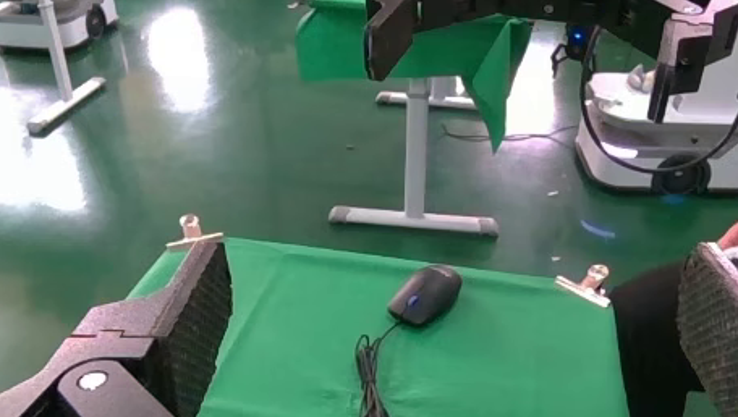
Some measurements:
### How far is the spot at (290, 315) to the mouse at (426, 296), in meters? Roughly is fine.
~0.16 meters

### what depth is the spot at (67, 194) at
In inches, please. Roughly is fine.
The spot at (67, 194) sits about 101 inches away.

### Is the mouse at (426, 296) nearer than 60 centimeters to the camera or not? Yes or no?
No.

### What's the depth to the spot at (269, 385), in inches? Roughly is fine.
Its depth is about 30 inches.

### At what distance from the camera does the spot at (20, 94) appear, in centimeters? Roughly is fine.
Around 329 centimeters.

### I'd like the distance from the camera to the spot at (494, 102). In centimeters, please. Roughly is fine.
Somewhere near 180 centimeters.

